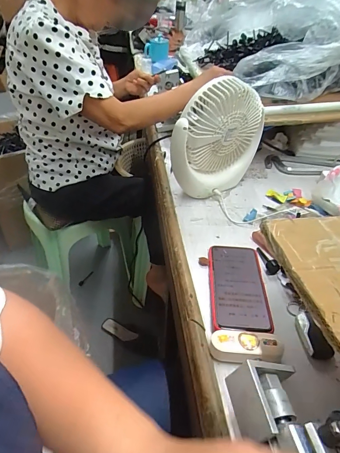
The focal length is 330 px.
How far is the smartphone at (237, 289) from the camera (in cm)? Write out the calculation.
Edges: (241, 247), (241, 330)
Physical span across the line of sight ~ 12.0 cm
Span in pixels = 330 - 247 = 83 px
Depth = focal length * physical span / span in pixels = 330 * 12.0 / 83 = 47.7 cm
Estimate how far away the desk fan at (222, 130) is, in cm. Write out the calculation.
Edges: (221, 76), (221, 192)
Physical span across the line of sight ~ 21.6 cm
Span in pixels = 192 - 76 = 116 px
Depth = focal length * physical span / span in pixels = 330 * 21.6 / 116 = 61.4 cm
